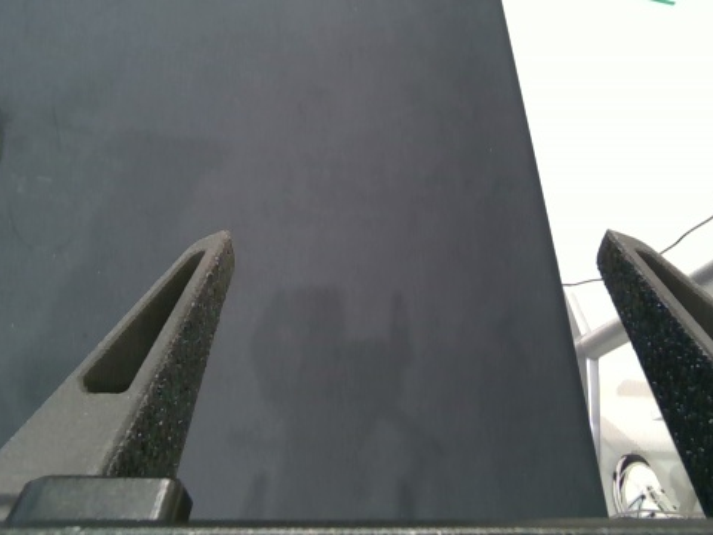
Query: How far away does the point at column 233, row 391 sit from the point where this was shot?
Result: The camera is 368 millimetres from the point at column 233, row 391.
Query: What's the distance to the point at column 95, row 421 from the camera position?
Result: The camera is 73 millimetres from the point at column 95, row 421.
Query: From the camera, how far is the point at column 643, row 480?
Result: 1048 millimetres or so.
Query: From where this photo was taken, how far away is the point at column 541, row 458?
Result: Maybe 379 millimetres.
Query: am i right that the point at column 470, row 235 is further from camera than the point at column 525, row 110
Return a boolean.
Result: false
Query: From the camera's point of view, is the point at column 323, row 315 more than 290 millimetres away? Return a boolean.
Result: true
